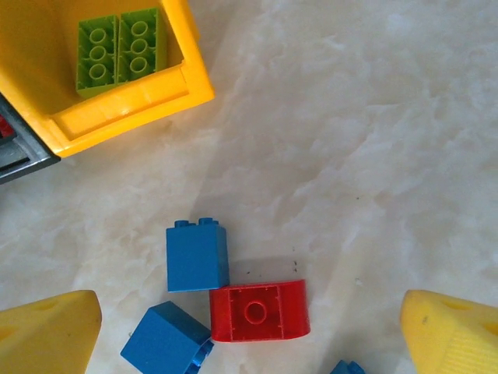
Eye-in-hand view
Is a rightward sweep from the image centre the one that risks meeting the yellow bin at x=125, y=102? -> no
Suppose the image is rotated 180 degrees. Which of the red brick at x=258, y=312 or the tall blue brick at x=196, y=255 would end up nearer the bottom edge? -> the tall blue brick
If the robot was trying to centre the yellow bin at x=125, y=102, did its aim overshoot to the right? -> yes
